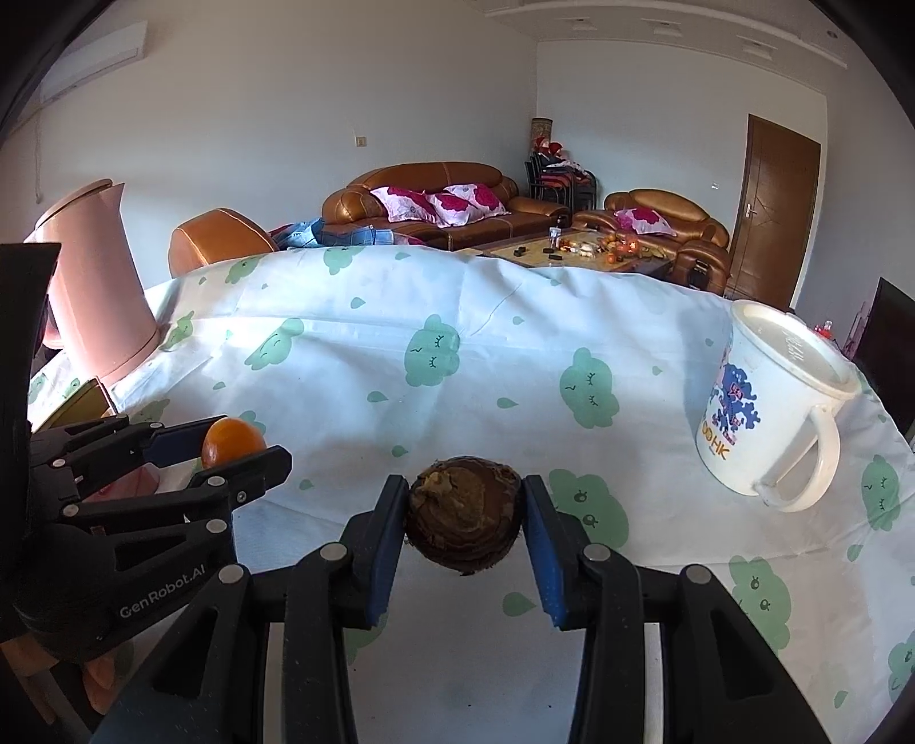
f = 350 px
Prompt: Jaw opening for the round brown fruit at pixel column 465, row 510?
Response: 3.5cm

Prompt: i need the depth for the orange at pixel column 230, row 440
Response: 13.2cm

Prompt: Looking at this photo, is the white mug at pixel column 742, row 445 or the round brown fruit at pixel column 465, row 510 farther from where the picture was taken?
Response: The white mug

